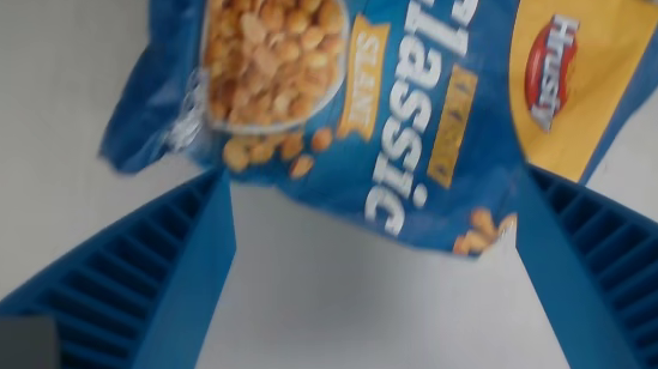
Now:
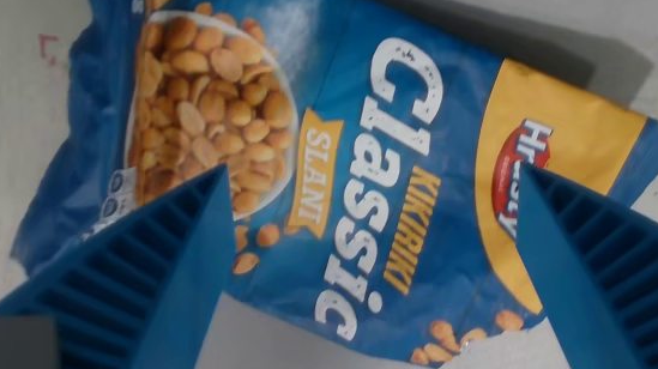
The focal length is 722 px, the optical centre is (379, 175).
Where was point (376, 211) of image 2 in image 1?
[420, 110]
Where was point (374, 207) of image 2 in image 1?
[418, 107]
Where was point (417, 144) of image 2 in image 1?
[456, 44]
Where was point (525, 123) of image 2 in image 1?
[554, 19]
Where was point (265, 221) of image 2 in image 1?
[319, 125]
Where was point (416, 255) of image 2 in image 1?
[456, 150]
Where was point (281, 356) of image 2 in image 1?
[333, 256]
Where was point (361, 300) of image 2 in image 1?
[407, 194]
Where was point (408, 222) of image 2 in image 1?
[448, 119]
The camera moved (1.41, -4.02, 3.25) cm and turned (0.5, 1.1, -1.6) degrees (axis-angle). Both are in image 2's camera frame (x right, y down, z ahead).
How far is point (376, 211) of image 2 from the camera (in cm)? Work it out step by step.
In image 1: (420, 110)
Lens distortion: small
With the camera's turn undone = (420, 110) rotated by (-0.5, -1.1, 1.6) degrees = (408, 117)
Shift in y = 117 - 211 = -94 px
Pixels from centre = 117 - 175 = -58 px
Depth = (focal length * move down - pixels from centre * move ahead) / shift = (722 * (-4.02) - (-58) * 3.25) / (-94) = (-2902.44 - (-188.5)) / (-94) = -2713.94 / (-94) = 28.9 cm
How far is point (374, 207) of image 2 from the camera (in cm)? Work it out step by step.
In image 1: (418, 107)
Lens distortion: small
With the camera's turn undone = (418, 107) rotated by (-0.5, -1.1, 1.6) degrees = (406, 114)
Shift in y = 114 - 207 = -93 px
Pixels from centre = 114 - 175 = -61 px
Depth = (focal length * move down - pixels from centre * move ahead) / shift = (722 * (-4.02) - (-61) * 3.25) / (-93) = (-2902.44 - (-198.25)) / (-93) = -2704.19 / (-93) = 29.1 cm
